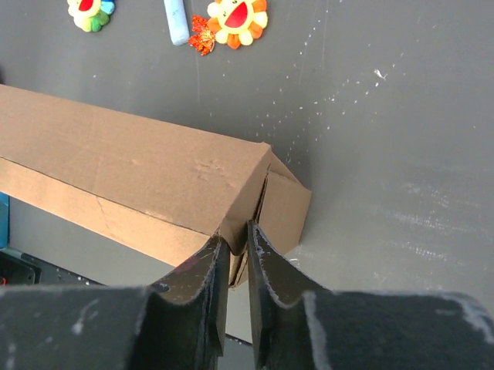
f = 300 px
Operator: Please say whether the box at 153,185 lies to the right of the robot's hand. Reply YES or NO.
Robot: NO
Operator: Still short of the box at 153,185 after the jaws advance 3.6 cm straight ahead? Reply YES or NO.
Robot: NO
